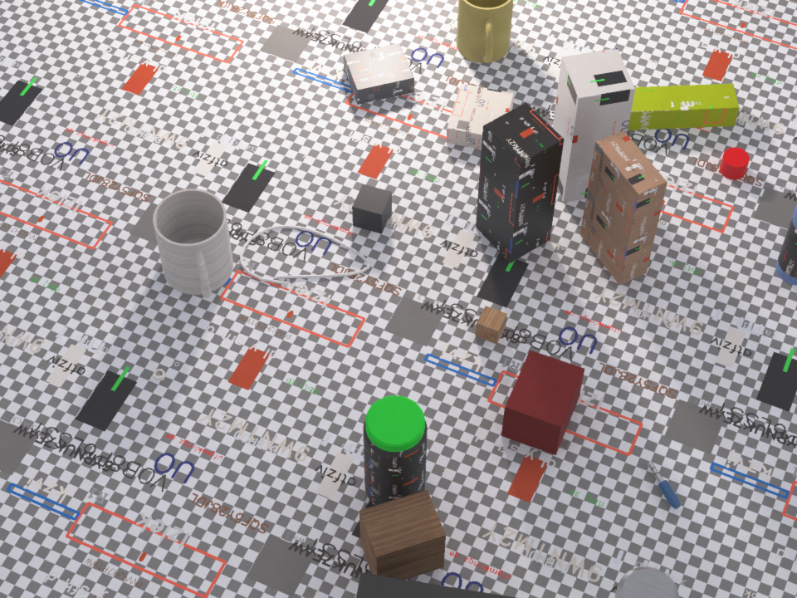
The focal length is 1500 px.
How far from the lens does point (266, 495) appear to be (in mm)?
1728

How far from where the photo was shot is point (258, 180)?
2001 millimetres

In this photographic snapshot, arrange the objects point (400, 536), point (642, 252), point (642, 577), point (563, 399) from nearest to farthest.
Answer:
1. point (642, 577)
2. point (400, 536)
3. point (563, 399)
4. point (642, 252)

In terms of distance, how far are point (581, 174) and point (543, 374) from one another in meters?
0.321

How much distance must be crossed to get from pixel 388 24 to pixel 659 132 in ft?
1.395

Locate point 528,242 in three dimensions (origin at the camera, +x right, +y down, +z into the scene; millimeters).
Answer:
(165, -72, 1912)

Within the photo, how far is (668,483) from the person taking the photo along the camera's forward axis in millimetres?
1727

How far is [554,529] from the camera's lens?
5.590 ft

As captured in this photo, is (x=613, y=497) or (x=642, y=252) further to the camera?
(x=642, y=252)

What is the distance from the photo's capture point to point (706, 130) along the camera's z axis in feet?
6.744

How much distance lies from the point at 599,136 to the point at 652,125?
0.192m

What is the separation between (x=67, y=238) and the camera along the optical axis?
76.49 inches

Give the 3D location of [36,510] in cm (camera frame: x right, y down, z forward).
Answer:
(-41.3, 24.1, 171.5)

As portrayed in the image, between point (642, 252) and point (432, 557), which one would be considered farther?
point (642, 252)

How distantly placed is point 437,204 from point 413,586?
1.954ft

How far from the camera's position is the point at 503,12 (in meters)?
2.058

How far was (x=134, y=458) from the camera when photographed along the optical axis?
175.5 cm

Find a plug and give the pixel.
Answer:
[665,487]
